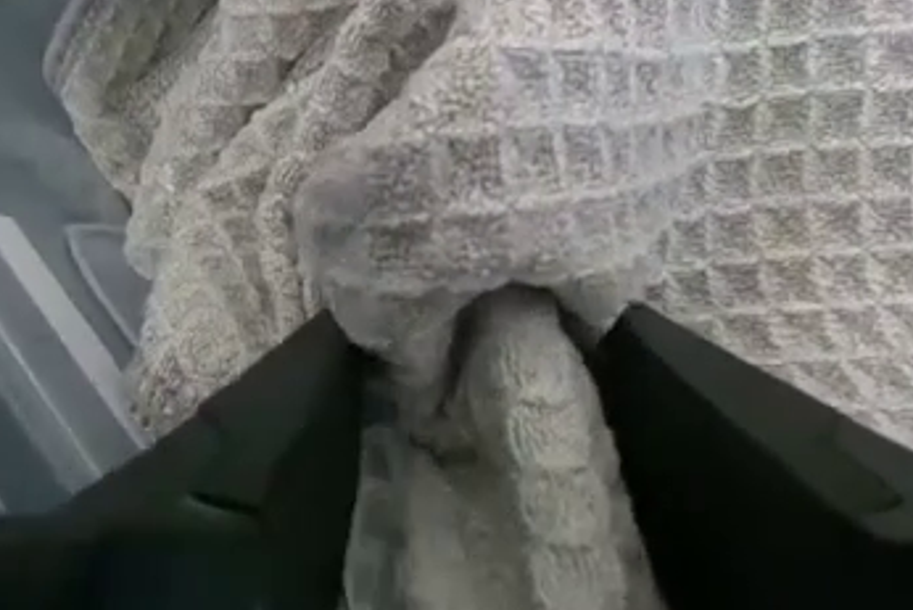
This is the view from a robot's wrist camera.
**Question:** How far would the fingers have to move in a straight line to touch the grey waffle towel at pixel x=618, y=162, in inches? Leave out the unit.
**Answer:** 1.3

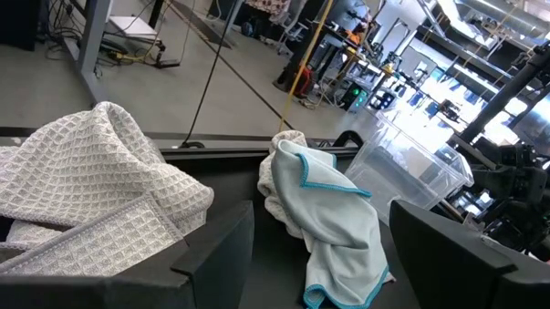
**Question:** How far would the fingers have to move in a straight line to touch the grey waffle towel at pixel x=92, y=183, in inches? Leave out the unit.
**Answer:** 7.7

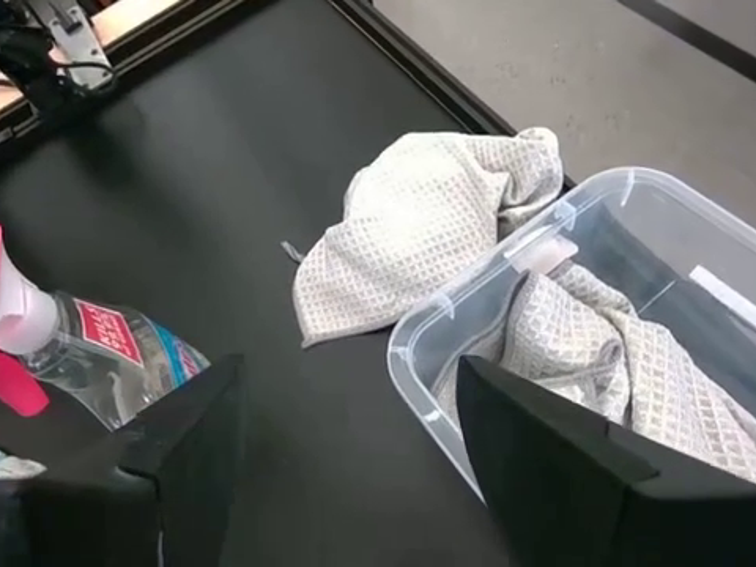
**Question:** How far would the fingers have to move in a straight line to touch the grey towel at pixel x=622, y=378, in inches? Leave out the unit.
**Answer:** 9.0

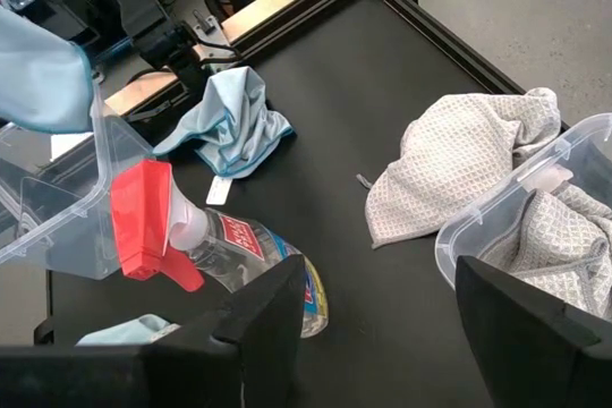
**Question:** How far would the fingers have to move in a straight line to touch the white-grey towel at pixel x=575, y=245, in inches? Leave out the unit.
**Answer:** 9.2

